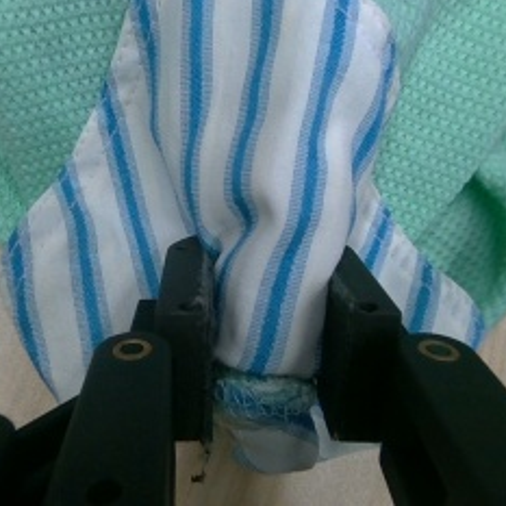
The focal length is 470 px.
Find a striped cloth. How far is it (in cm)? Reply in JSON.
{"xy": [226, 146], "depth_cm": 8.6}
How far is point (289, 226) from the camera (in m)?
0.083
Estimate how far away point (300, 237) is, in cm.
8.3
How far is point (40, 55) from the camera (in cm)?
10.0
